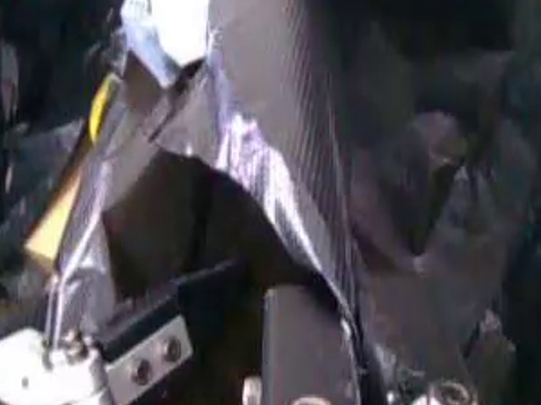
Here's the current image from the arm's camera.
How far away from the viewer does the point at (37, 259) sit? 0.589 m
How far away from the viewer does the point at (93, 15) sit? 0.656 m
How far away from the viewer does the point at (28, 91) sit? 0.621 m
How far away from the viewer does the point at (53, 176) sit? 0.597 m
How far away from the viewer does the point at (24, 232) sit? 0.597 m
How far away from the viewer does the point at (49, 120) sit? 0.607 m
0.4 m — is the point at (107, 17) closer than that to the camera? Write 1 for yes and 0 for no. 0
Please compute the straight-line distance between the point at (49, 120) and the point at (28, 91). 0.039 m
